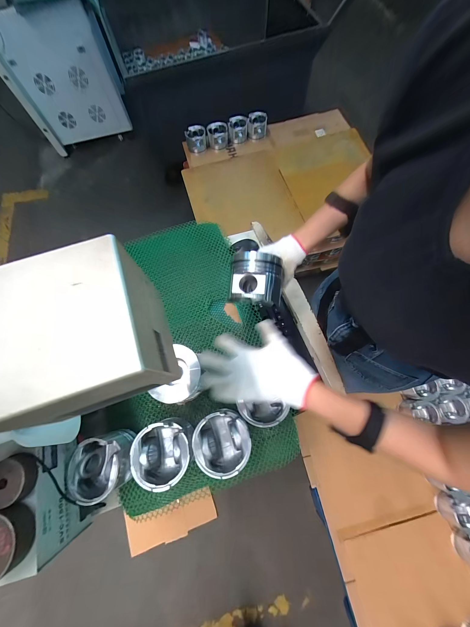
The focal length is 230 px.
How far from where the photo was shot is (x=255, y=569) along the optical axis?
1053mm

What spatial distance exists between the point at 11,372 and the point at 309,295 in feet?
5.23

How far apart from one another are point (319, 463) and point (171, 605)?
37.42 inches

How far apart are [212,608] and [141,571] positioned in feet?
1.22

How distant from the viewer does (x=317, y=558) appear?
1.07m

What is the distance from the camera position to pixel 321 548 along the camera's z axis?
1.09m

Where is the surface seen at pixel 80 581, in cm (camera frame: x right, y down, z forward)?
(-83.6, 145.8, 119.8)

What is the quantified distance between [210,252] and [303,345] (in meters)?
0.39

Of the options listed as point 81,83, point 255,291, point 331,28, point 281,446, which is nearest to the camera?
point 255,291

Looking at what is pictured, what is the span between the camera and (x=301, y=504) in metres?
1.21

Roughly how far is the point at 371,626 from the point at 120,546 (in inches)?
44.29

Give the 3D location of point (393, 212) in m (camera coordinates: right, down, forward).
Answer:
(0.163, -0.103, 0.235)

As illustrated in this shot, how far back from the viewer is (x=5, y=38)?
1.31 meters

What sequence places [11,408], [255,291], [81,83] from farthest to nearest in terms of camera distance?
[81,83]
[255,291]
[11,408]

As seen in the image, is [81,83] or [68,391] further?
[81,83]

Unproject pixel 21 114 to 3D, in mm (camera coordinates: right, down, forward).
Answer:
(-1562, -1459, 1702)

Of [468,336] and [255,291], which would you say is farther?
[255,291]

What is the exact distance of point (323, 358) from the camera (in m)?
0.66

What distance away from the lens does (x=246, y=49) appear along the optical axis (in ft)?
3.70

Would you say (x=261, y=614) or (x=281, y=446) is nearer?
(x=281, y=446)

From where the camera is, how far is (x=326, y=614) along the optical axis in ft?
3.26

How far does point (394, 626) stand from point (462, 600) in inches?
10.23

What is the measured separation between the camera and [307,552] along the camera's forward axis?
1083mm
